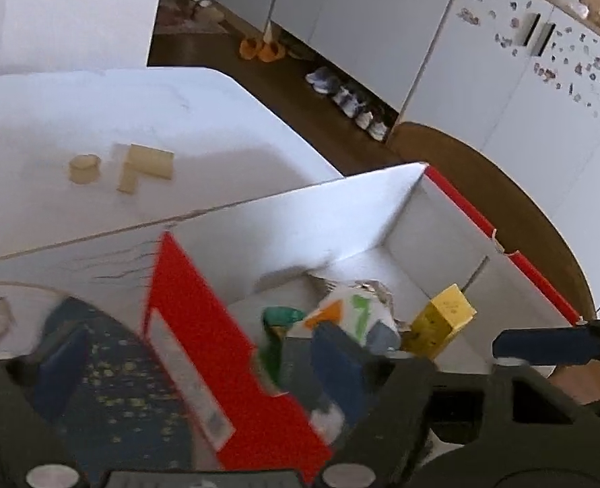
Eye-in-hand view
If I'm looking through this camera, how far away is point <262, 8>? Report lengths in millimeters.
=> 2676 millimeters
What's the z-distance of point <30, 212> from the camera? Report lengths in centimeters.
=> 40 centimeters
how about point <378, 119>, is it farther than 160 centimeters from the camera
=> Yes
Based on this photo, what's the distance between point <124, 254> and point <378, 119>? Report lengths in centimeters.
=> 214 centimeters
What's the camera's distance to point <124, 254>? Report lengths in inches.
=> 16 inches
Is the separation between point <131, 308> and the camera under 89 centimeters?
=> Yes
